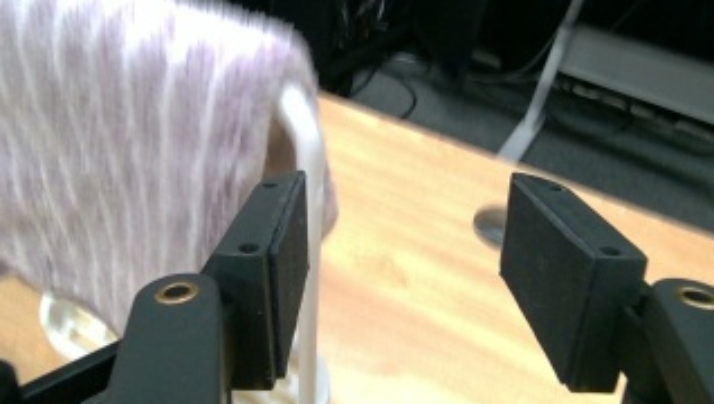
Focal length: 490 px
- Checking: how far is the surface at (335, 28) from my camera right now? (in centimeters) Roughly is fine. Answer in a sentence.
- It's 168cm away.
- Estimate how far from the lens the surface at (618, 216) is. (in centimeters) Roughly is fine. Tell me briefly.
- Looks like 39cm.
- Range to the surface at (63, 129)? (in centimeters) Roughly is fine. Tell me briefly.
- Roughly 15cm from the viewpoint.
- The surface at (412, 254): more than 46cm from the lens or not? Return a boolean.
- false
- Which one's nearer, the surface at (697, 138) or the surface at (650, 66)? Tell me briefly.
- The surface at (650, 66), by the look of it.
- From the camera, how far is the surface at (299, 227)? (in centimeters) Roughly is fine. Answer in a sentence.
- I'd estimate 9cm.
